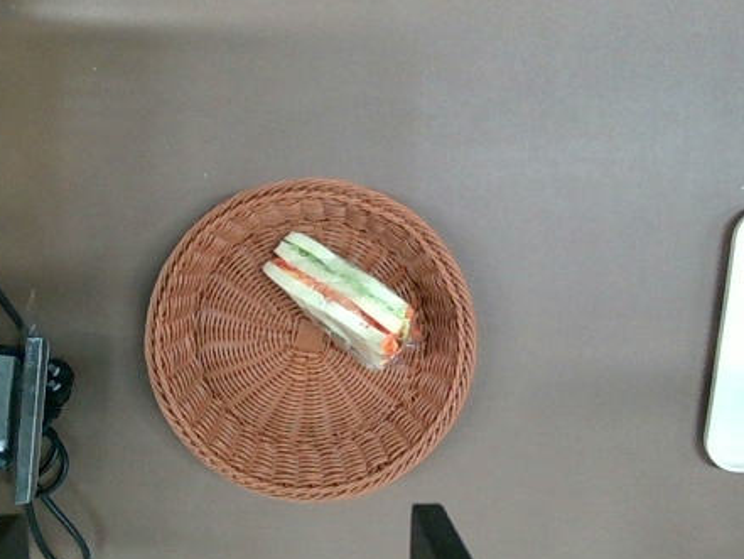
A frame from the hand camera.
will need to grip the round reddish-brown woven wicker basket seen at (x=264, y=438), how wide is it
29.0 cm
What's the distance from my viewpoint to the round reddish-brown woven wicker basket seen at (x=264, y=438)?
63.2 cm
